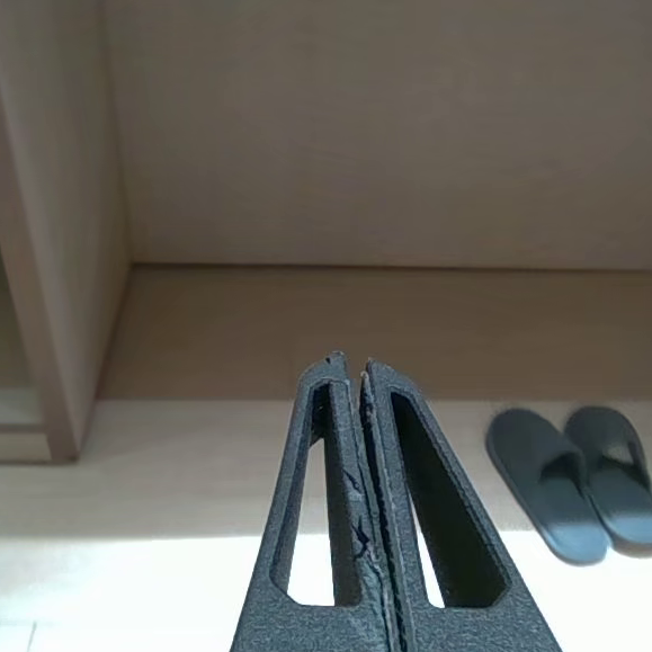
1. What gripper opening do I need for the slipper near <538, 460>, in inches? Tell me briefly.
The slipper near <538, 460>: about 4.1 in.
2. Estimate the distance from the camera to the slipper near <538, 460>. (in inches) Tell me briefly.
Roughly 38.1 in.
